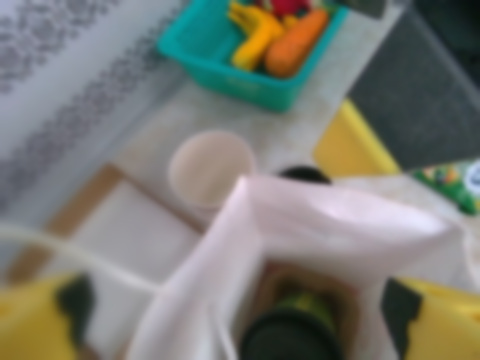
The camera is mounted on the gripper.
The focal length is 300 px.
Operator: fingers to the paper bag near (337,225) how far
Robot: 11.1 centimetres.
